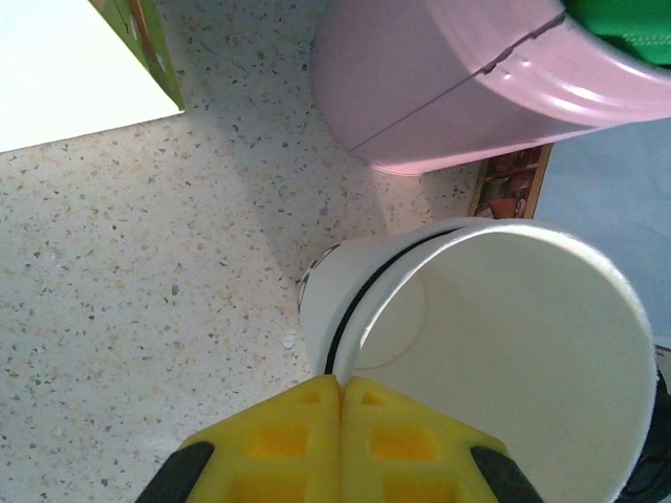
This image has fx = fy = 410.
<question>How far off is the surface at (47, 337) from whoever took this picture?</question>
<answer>That's 19.5cm.</answer>
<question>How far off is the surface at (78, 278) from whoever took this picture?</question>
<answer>That's 19.6cm.</answer>
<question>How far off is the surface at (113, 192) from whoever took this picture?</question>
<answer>That's 19.5cm.</answer>
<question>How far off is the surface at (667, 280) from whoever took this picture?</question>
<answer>That's 21.6cm.</answer>
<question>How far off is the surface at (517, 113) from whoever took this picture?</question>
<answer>That's 9.7cm.</answer>
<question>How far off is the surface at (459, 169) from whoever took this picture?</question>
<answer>That's 22.8cm.</answer>
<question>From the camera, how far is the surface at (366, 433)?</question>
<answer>Close to 6.7cm.</answer>
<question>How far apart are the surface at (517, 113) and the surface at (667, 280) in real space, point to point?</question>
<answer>It's about 18.5cm.</answer>
